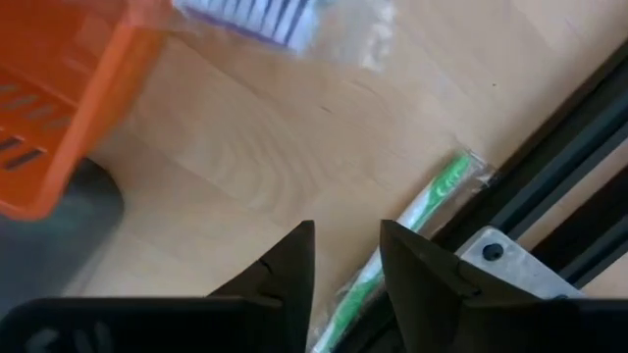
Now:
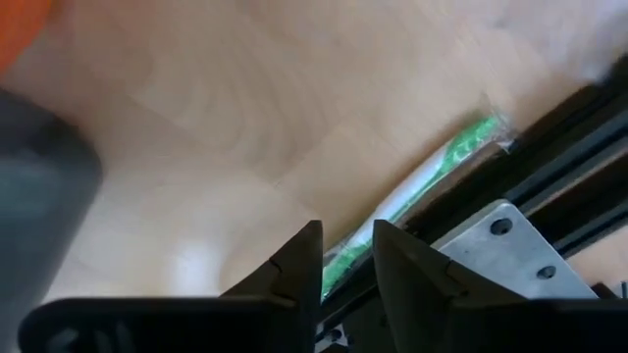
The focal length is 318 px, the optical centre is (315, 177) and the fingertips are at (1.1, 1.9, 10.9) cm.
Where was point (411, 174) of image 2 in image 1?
[405, 211]
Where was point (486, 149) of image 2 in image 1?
[467, 184]
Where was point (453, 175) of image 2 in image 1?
[442, 209]
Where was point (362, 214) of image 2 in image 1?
[367, 250]
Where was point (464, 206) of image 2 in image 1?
[456, 236]
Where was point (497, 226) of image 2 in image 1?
[487, 251]
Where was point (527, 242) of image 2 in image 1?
[526, 268]
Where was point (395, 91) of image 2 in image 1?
[379, 142]
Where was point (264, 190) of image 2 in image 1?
[277, 232]
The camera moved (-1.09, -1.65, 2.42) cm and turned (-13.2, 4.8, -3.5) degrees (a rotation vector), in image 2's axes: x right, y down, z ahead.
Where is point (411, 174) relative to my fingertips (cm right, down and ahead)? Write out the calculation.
In image 1: (405, 211)
Lens distortion: small
With the camera's turn undone = (405, 211) rotated by (13.2, -4.8, 3.5) degrees = (377, 142)
Parallax in x = 377 − 411 = -34 px
Pixels from centre = 377 − 315 = 62 px
Depth = (focal length × move right − pixels from centre × move ahead) ÷ parallax = (318 × (-1.09) − 62 × 2.42) ÷ (-34) = (-346.62 − 150.04) ÷ (-34) = -496.66 ÷ (-34) = 14.6 cm
Right of the camera = (x − centre x) × depth ÷ focal length = (411 − 315) × 14.6 ÷ 318 = 4.4 cm
Down from the camera = (y − centre y) × depth ÷ focal length = (174 − 177) × 14.6 ÷ 318 = -0.1 cm
From the fingertips = (right, down, depth) − fingertips = (4.4, -0.1, 14.6) − (1.1, 1.9, 10.9) = (3.3, -2.0, 3.7) cm
If I closed now, would that point be between the fingertips? no
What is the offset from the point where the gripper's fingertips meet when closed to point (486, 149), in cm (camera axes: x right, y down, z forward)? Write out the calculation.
In image 1: (467, 184)
Lens distortion: small
With the camera's turn undone = (467, 184) rotated by (13.2, -4.8, 3.5) degrees = (439, 119)
Parallax in x = 439 − 486 = -47 px
Pixels from centre = 439 − 315 = 124 px
Depth = (focal length × move right − pixels from centre × move ahead) ÷ parallax = (318 × (-1.09) − 124 × 2.42) ÷ (-47) = (-346.62 − 300.08) ÷ (-47) = -646.7 ÷ (-47) = 13.8 cm
Right of the camera = (x − centre x) × depth ÷ focal length = (486 − 315) × 13.8 ÷ 318 = 7.4 cm
Down from the camera = (y − centre y) × depth ÷ focal length = (149 − 177) × 13.8 ÷ 318 = -1.2 cm
From the fingertips = (right, down, depth) − fingertips = (7.4, -1.2, 13.8) − (1.1, 1.9, 10.9) = (6.3, -3.1, 2.9) cm
If I closed now, would that point be between the fingertips? no
